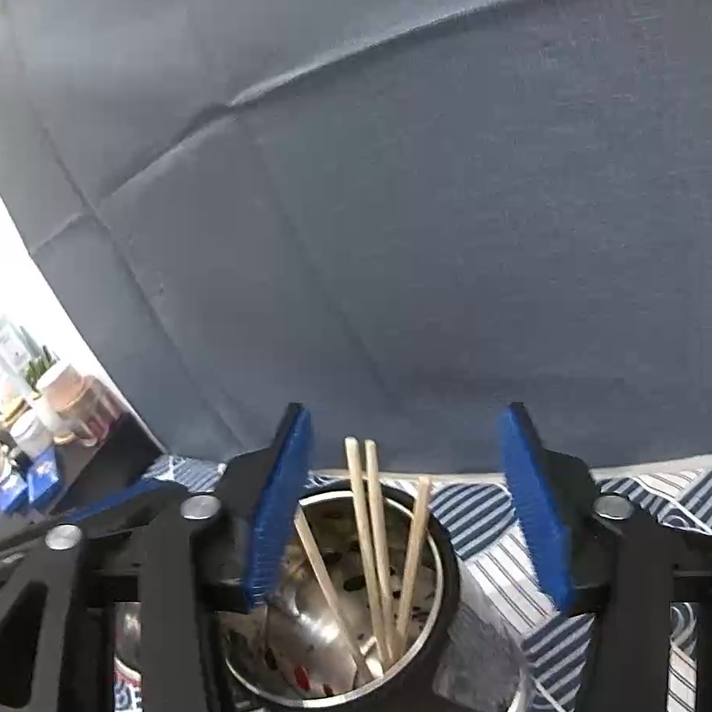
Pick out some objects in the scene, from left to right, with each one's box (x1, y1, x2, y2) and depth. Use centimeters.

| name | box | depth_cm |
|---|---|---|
| blue small box | [27, 448, 61, 508] | 45.0 |
| wooden chopstick | [345, 437, 392, 672] | 17.2 |

